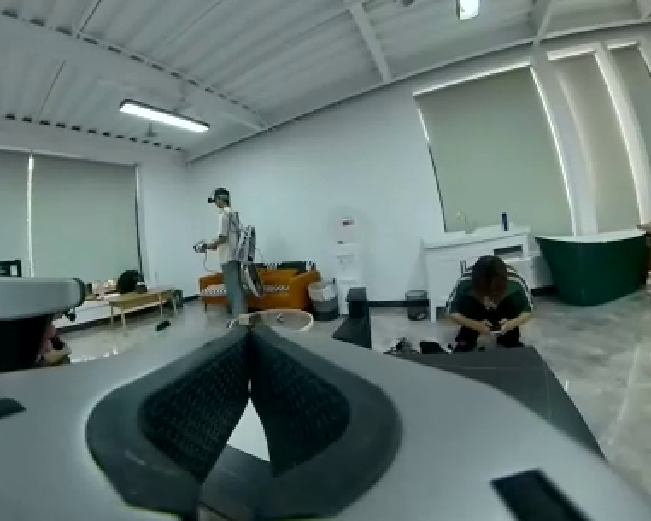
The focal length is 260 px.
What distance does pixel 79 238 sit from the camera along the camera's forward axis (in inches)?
104.78

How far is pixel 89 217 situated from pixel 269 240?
284.0 centimetres

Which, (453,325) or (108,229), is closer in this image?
(453,325)

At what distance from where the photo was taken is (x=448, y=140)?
2815 mm

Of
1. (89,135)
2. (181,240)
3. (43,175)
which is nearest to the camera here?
(43,175)

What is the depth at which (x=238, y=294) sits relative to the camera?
3043 mm

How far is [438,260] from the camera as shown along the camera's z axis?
259.2 centimetres

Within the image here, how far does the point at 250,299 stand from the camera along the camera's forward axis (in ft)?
11.130

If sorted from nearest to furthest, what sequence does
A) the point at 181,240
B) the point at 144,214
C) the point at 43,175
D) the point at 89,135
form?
the point at 43,175 < the point at 89,135 < the point at 144,214 < the point at 181,240

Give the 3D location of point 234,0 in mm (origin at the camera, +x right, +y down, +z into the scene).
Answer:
(-554, -1922, 1230)

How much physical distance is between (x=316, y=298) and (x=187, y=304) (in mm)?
2505

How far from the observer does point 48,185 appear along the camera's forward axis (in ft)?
6.974

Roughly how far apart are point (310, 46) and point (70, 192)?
3803 millimetres

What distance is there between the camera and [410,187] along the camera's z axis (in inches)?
119.08

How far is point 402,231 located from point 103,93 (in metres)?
3.887

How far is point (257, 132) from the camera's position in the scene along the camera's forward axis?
3.544m

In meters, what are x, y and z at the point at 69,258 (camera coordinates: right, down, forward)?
(-3.557, 0.183, 2.553)

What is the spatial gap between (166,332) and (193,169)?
305.9 cm

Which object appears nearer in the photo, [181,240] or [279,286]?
[279,286]

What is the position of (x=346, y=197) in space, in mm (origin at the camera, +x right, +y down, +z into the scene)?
(282, -802, 3326)

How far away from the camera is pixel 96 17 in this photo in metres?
0.845

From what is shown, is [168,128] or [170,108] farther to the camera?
[168,128]

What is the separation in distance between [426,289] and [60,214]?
4.944 meters
